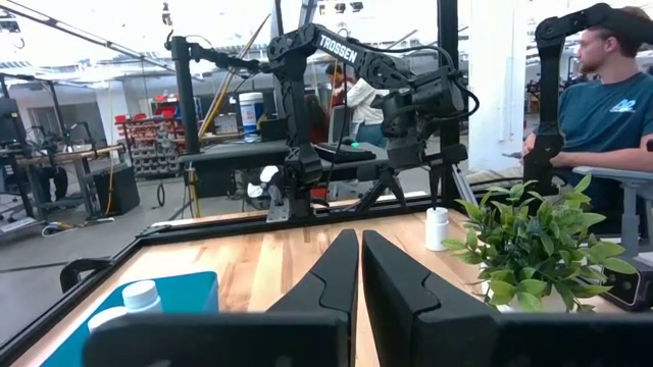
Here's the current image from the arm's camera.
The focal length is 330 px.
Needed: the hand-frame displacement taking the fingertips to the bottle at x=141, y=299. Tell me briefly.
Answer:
Approximately 232 millimetres left, 200 millimetres down and 219 millimetres forward.
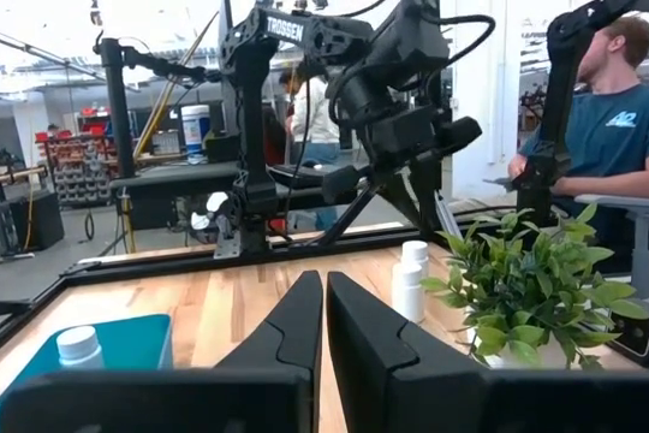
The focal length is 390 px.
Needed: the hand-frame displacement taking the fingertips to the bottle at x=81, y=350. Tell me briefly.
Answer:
Approximately 220 millimetres left, 200 millimetres down and 224 millimetres forward.
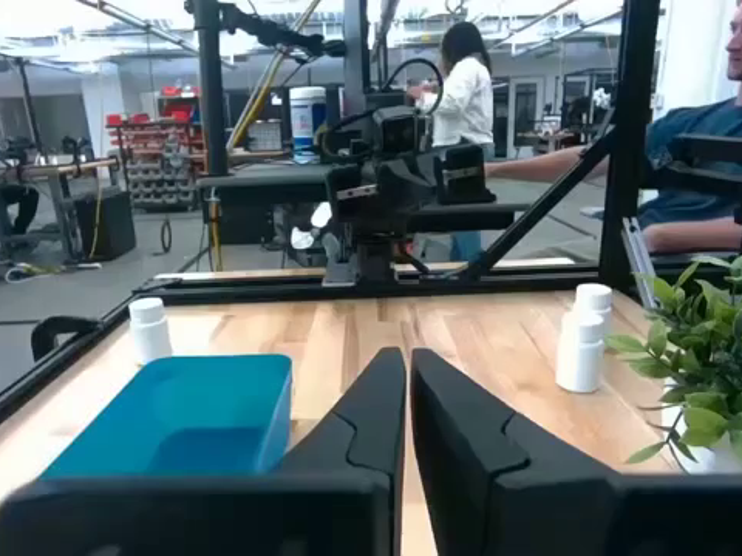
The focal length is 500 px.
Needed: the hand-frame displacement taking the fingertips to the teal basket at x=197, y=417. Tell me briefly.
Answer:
Approximately 164 millimetres left, 220 millimetres down and 295 millimetres forward.
